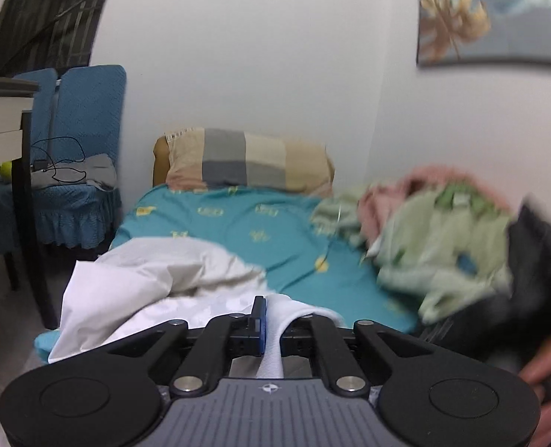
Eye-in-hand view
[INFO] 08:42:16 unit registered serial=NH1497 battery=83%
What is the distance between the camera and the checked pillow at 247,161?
Roughly 1059mm.
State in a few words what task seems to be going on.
Handling or folding white laundry
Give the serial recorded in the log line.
NH1497
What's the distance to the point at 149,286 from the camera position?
Roughly 286mm.
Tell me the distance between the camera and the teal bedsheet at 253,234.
Roughly 682mm.
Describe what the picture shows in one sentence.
A black gripper holds part of a crumpled white cloth over a bed with a teal sheet, with a pillow at the far end and a heap of fabric to the right.
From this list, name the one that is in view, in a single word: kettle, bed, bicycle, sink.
Bed
